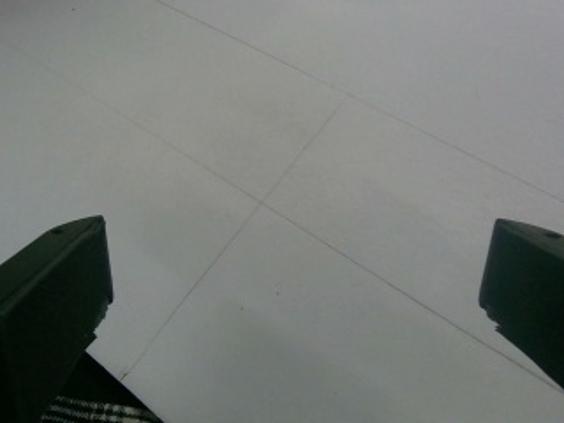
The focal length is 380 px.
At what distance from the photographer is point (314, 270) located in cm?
19.2

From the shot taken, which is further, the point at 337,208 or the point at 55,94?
the point at 55,94

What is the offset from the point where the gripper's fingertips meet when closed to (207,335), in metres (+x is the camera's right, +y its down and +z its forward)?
(-0.037, 0.050, 0.065)

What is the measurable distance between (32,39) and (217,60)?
0.443 feet

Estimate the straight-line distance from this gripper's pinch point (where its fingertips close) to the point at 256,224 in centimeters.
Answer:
9.0

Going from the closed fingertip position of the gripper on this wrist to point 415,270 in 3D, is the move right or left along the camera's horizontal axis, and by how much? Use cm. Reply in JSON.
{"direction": "right", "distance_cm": 6.4}

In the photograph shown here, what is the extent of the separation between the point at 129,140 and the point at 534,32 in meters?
0.275

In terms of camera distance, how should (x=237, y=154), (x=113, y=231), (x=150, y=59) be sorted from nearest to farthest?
(x=113, y=231)
(x=237, y=154)
(x=150, y=59)

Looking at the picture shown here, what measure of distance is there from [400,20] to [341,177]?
5.35 inches

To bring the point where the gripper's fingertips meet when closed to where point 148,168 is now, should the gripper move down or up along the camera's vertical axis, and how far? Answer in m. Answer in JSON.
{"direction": "up", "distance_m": 0.033}

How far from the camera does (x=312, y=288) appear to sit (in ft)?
0.618

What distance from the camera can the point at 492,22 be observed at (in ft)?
0.889

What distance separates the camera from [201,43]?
0.258 meters

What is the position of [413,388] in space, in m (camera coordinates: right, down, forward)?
(0.057, 0.078, 0.171)

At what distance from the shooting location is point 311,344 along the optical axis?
17.7 centimetres

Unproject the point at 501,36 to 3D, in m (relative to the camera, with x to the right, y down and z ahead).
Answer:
(0.147, -0.118, 0.265)

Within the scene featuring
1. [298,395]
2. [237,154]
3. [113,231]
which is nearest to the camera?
[298,395]

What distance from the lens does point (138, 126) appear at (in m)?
0.227

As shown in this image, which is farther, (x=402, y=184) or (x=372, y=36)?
(x=372, y=36)

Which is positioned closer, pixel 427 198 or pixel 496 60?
pixel 427 198

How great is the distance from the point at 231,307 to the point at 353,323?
0.190 ft

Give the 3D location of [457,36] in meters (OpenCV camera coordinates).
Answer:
(0.118, -0.118, 0.265)

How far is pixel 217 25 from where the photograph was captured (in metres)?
0.265

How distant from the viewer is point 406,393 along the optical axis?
0.558 ft

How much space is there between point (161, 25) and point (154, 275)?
182 millimetres

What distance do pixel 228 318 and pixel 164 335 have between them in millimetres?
31

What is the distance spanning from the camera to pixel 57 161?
216 millimetres
